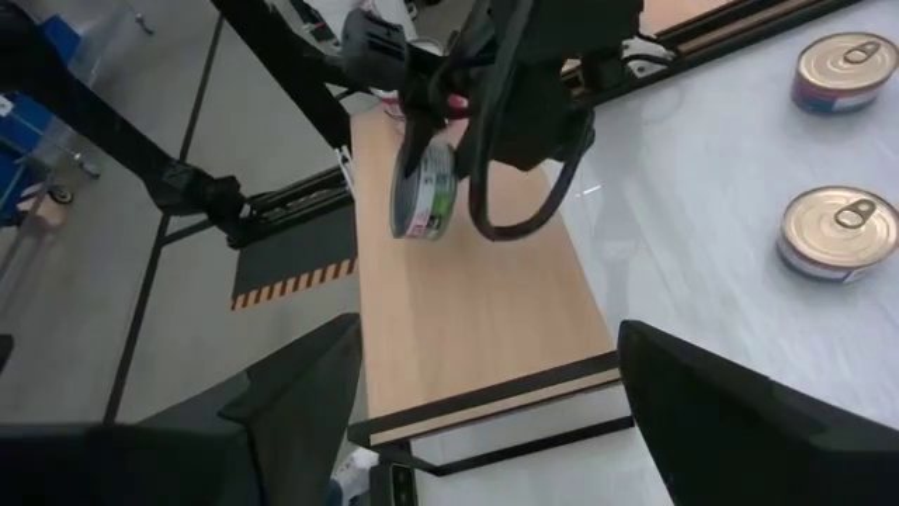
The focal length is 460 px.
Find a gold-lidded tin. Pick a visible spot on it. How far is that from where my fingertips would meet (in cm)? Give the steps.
Where the fingertips would meet: pixel (495, 333), depth ≈ 10.9 cm
Gold-lidded tin: pixel (840, 222), depth ≈ 41.0 cm
Ahead = object depth − fingertip depth = 41.0 − 10.9 = 30.1 cm
Right of the fingertips ≈ 34.4 cm
Down from the fingertips ≈ -4.9 cm
Distance = √(ahead² + right² + down²) = √(30.1² + 34.4² + (-4.9)²) = 46.0 cm
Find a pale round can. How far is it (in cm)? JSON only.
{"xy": [847, 63], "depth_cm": 48.5}
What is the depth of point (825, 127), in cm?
50.4
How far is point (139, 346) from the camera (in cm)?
200.3
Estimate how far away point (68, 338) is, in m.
2.225
